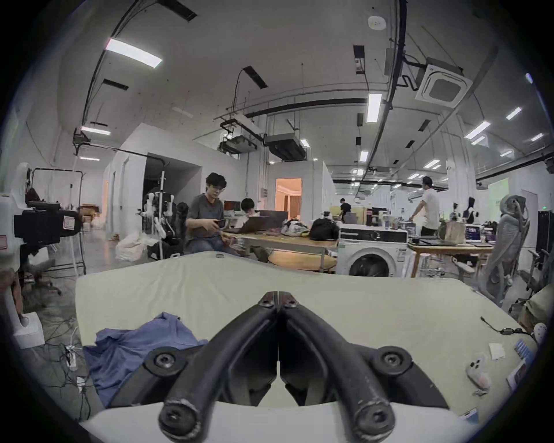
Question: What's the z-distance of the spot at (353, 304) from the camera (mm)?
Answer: The camera is 585 mm from the spot at (353, 304).

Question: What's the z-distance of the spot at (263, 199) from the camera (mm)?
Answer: The camera is 6617 mm from the spot at (263, 199).

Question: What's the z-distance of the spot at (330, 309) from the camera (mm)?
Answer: The camera is 564 mm from the spot at (330, 309).

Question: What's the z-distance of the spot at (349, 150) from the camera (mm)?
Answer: The camera is 7768 mm from the spot at (349, 150).

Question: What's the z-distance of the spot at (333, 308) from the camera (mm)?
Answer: The camera is 569 mm from the spot at (333, 308).

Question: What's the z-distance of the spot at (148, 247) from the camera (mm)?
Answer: The camera is 2374 mm from the spot at (148, 247).

